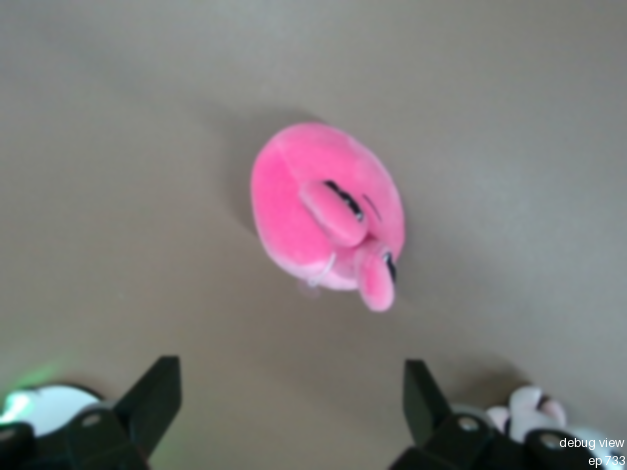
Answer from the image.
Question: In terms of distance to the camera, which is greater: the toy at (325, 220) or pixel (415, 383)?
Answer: The toy at (325, 220).

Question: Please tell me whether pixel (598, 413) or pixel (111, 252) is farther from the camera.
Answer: Pixel (598, 413).

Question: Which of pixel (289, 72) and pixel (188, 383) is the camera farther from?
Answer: Pixel (188, 383).

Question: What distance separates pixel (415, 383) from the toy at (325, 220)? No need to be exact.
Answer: 6in.

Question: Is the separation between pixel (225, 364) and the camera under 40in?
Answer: Yes.

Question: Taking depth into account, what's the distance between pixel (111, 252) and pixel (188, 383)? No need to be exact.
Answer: 9in.

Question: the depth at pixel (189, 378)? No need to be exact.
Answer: 22in.

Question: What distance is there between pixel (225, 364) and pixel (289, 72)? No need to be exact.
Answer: 16in.

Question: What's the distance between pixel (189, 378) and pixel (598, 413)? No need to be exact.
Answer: 24in.

